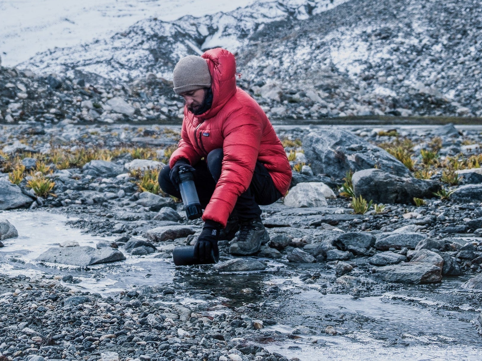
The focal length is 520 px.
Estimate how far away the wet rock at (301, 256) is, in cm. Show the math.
Opposite edges: (286, 255), (315, 259)
True size ≈ 24.9 cm
Size in the image = √((315 − 286)² + (259 − 255)²) = 29 px
Depth = focal length × true size / size in the image = 520 × 24.9 / 29 = 446.5 cm
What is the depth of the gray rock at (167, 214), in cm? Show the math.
Opposite edges: (153, 217), (182, 219)
True size ≈ 34.0 cm
Size in the image = √((182 − 153)² + (219 − 217)²) = 29 px
Depth = focal length × true size / size in the image = 520 × 34.0 / 29 = 609.7 cm
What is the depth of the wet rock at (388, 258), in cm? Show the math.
Opposite edges: (369, 261), (406, 256)
True size ≈ 30.2 cm
Size in the image = √((406 − 369)² + (261 − 256)²) = 37 px
Depth = focal length × true size / size in the image = 520 × 30.2 / 37 = 424.4 cm
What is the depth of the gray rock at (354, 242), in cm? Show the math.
Opposite edges: (332, 243), (374, 243)
True size ≈ 38.0 cm
Size in the image = 374 − 332 = 42 px
Depth = focal length × true size / size in the image = 520 × 38.0 / 42 = 470.5 cm
